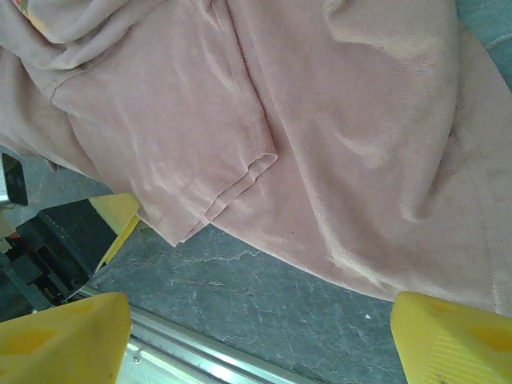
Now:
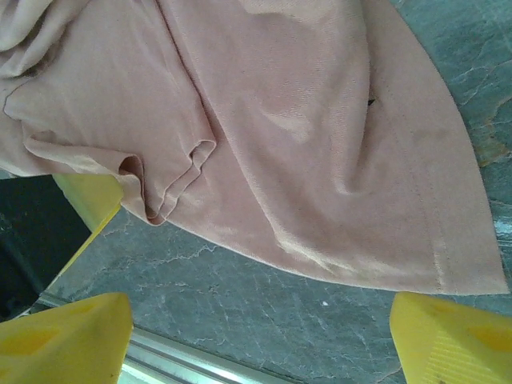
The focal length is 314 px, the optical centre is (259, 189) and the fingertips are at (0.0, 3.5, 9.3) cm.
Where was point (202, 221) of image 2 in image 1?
[250, 227]
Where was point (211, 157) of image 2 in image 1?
[270, 169]
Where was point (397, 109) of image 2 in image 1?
[474, 145]
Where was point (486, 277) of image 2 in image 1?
out of view
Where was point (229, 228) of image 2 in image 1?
[279, 237]
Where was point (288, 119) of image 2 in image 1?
[363, 146]
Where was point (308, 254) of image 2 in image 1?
[362, 272]
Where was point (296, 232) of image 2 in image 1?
[353, 250]
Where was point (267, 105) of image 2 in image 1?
[342, 129]
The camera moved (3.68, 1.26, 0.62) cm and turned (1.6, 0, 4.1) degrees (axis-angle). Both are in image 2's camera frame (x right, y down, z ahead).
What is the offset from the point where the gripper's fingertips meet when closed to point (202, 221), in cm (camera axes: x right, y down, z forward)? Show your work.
In image 1: (250, 227)
Lens distortion: small
Without the rotation = (250, 227) rotated by (-1.6, 0, -4.1) degrees = (253, 236)
Disparity in x = 253 - 202 = 51 px
Pixels from centre = 253 - 259 = -6 px
Depth = (focal length * move right - pixels from centre * move ahead) / disparity = (314 * 3.68 - (-6) * 0.62) / 51 = (1155.52 - (-3.72)) / 51 = 1159.24 / 51 = 22.7 cm
Right of the camera = (x - centre x) * depth / focal length = (202 - 259) * 22.7 / 314 = -4.1 cm
Down from the camera = (y - centre y) * depth / focal length = (221 - 189) * 22.7 / 314 = 2.3 cm
Offset = (right, down, depth) - fingertips = (-4.1, 2.3, 22.7) - (0.0, 3.5, 9.3) = (-4.1, -1.2, 13.4) cm
If I closed now, would that point be between the fingertips? no
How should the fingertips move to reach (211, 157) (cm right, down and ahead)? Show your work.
In image 1: (270, 169)
Lens distortion: small
Without the rotation = (270, 169) rotated by (-1.6, 0, -4.1) degrees = (269, 177)
Disparity in x = 269 - 211 = 58 px
Pixels from centre = 269 - 259 = 10 px
Depth = (focal length * move right - pixels from centre * move ahead) / disparity = (314 * 3.68 - 10 * 0.62) / 58 = (1155.52 - 6.2) / 58 = 1149.32 / 58 = 19.8 cm
Right of the camera = (x - centre x) * depth / focal length = (211 - 259) * 19.8 / 314 = -3.0 cm
Down from the camera = (y - centre y) * depth / focal length = (157 - 189) * 19.8 / 314 = -2.0 cm
Offset = (right, down, depth) - fingertips = (-3.0, -2.0, 19.8) - (0.0, 3.5, 9.3) = (-3.0, -5.5, 10.5) cm
If I closed now, would that point be between the fingertips? no
